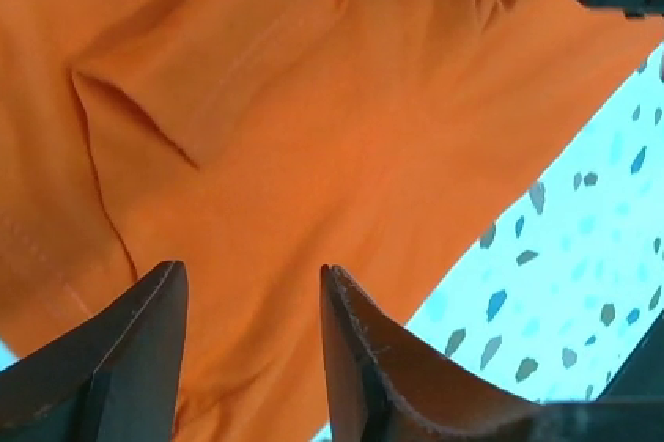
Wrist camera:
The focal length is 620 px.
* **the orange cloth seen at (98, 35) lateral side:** Left
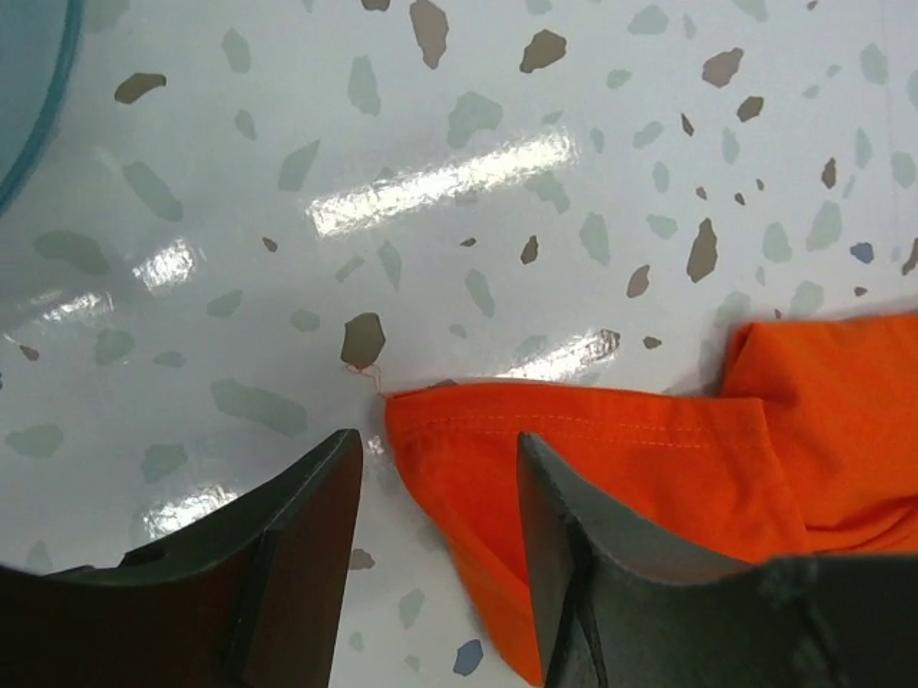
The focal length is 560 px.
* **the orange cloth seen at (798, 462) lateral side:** Right
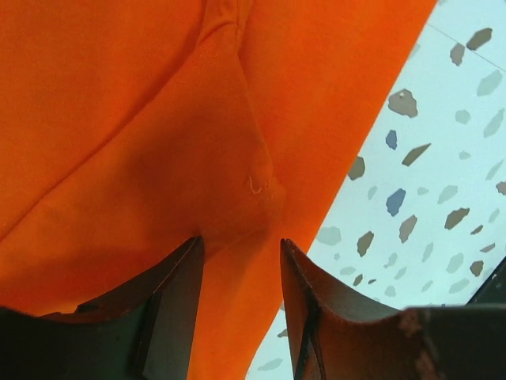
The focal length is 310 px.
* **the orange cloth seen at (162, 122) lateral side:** Left
